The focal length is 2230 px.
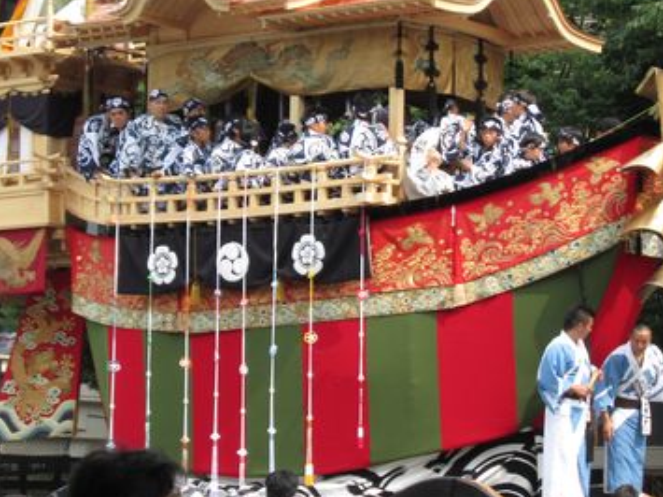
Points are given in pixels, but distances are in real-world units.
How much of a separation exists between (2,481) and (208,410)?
18.4 metres

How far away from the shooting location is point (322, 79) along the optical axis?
17.6 metres

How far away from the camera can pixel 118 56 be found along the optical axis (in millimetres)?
19854

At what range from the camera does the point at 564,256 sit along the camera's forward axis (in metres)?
16.2

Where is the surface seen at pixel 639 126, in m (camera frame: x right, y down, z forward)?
(2.24, -0.89, 16.12)

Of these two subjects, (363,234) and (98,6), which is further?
(98,6)

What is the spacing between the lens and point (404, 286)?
16.7 m

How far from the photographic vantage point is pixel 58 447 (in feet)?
110

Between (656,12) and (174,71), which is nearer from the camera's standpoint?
(174,71)

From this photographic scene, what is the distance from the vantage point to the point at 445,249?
1652cm

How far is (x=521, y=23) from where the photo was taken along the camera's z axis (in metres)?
18.0

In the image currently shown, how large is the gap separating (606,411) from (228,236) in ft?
11.4

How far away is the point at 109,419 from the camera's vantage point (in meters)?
18.7

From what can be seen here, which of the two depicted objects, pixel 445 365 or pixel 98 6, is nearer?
pixel 445 365

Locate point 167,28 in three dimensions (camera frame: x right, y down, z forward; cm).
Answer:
(-136, -181, 1840)

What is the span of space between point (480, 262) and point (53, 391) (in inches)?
204

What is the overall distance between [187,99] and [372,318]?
9.10 feet

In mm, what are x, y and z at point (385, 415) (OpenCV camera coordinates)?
(409, 1259, 16830)

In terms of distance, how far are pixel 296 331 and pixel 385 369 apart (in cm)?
89

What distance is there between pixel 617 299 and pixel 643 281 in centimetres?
24

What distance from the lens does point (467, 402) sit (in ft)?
54.1
